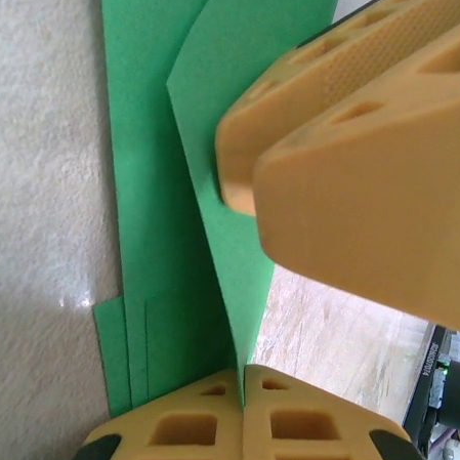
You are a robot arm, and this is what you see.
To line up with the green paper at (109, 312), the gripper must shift left.
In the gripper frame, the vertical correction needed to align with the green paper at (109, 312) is 31 millimetres up.
